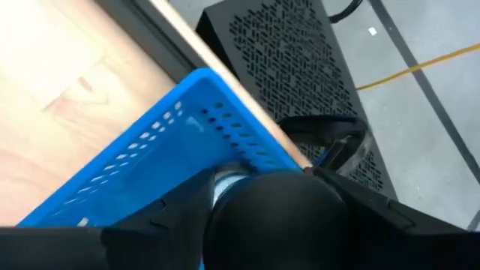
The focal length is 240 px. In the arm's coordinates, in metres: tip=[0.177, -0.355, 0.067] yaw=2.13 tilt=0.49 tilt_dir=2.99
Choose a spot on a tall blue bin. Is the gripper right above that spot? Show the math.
Tall blue bin: at (199, 131)
Spot straight below the gripper: (264, 177)
Error right in the picture ≈ -0.019 m
Error up in the picture ≈ 0.022 m
Picture right, in the arm's axes = (cos(yaw), sin(yaw)) = (cos(2.13), sin(2.13)) = (-0.531, 0.848)
Picture up, in the arm's axes = (-sin(yaw), cos(yaw)) = (-0.848, -0.531)
Move = error right × picture right + error up × picture up = -0.019 × (-0.531, 0.848) + 0.022 × (-0.848, -0.531) = (-0.009, -0.028) m
Goal = tip + move = (0.177, -0.355) + (-0.009, -0.028) = (0.168, -0.383) m
Length of the move = √((-0.009)² + (-0.028)²) = 0.029 m
Lined up (within 0.02 m)? 0.029 ≥ 0.02, so no
